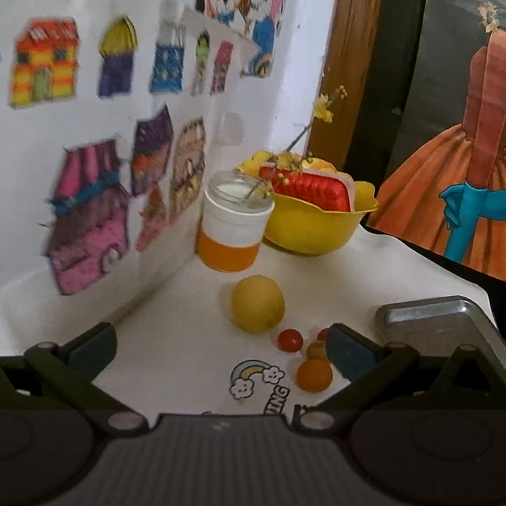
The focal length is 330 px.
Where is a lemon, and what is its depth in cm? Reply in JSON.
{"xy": [256, 299], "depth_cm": 30.7}
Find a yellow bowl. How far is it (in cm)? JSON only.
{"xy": [298, 226], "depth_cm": 41.6}
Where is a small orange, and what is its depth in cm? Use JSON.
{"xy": [315, 375], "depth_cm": 26.5}
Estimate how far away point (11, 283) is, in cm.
17.1
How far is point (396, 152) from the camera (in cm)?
68.1
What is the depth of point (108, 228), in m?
0.233
